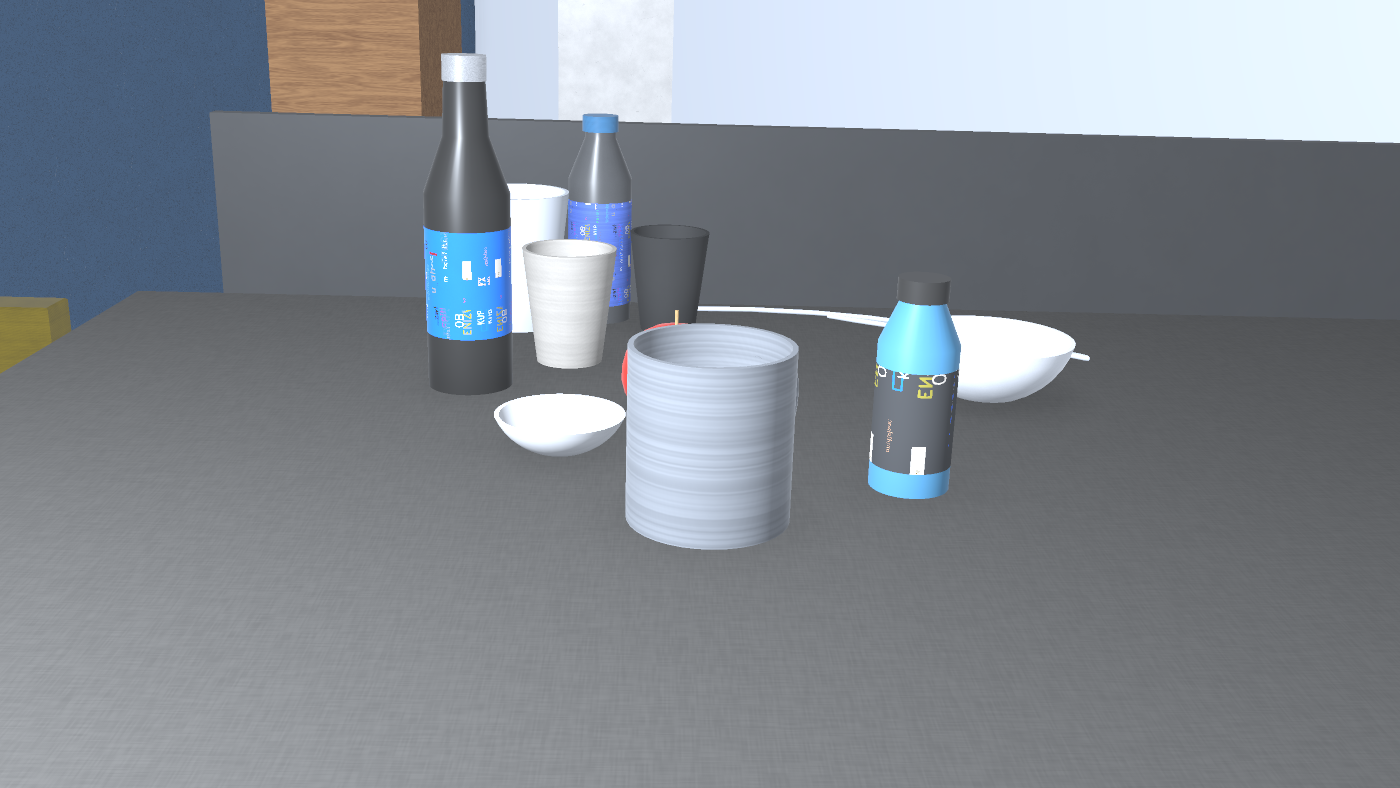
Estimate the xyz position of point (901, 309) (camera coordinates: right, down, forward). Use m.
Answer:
(0.115, -0.048, 0.760)

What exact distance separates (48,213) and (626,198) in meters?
3.198

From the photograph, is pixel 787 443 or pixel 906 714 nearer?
pixel 906 714

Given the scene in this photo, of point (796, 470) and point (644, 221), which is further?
point (644, 221)

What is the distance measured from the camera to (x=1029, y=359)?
3.008 ft

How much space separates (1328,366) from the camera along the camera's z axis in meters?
1.081

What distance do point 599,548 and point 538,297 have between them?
342 millimetres

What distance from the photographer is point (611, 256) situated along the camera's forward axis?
997 mm

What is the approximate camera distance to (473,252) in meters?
0.911

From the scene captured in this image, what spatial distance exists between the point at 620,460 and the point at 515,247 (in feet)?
1.033

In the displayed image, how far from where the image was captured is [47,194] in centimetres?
374.9

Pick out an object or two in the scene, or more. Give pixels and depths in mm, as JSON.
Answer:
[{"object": "bottle", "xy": [604, 203], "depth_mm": 1111}, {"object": "cup", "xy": [668, 272], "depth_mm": 1091}]

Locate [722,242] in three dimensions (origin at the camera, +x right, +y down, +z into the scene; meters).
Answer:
(0.025, -0.167, 1.477)

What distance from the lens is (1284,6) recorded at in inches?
122.86

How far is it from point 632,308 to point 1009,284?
1.671 ft

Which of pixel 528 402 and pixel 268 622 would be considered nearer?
pixel 268 622

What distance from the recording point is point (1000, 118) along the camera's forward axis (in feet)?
11.895

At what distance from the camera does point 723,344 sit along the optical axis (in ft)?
2.484
